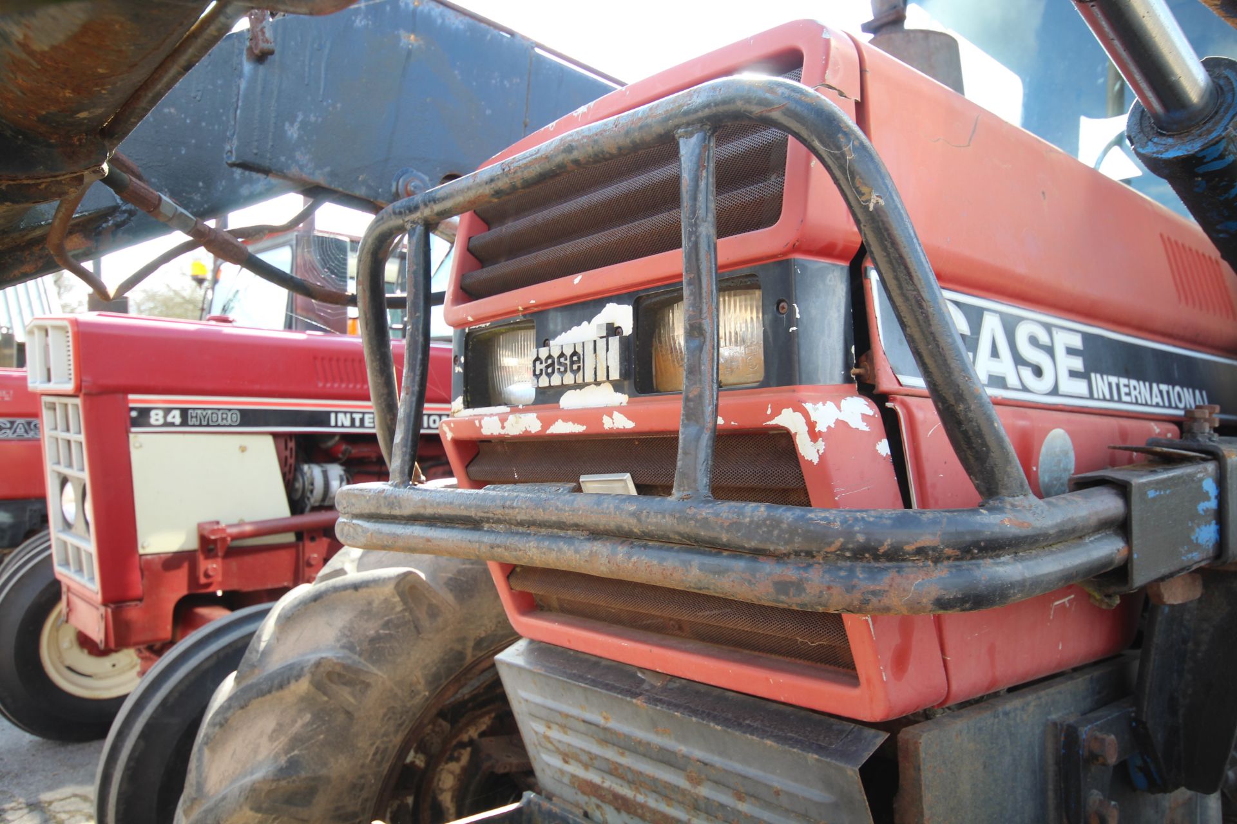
Taking its longest dimension, the black mesh grille located at column 690, row 617 measures about 0.47 m.
Along its longest axis, the wheel rim located at column 84, row 662 measures 0.37 m.
